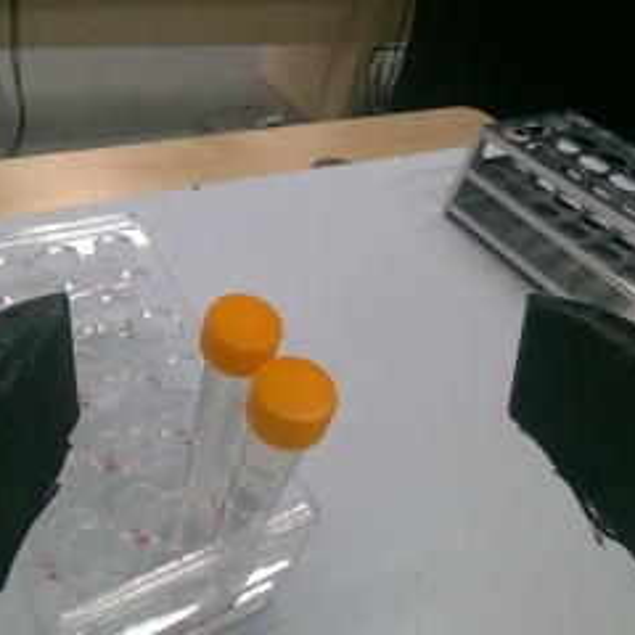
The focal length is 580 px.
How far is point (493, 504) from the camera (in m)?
0.263
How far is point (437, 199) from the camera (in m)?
0.448
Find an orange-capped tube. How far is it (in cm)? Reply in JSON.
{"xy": [242, 329], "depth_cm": 14.8}
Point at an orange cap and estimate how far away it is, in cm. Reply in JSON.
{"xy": [292, 400], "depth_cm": 13.4}
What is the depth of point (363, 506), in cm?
25.2
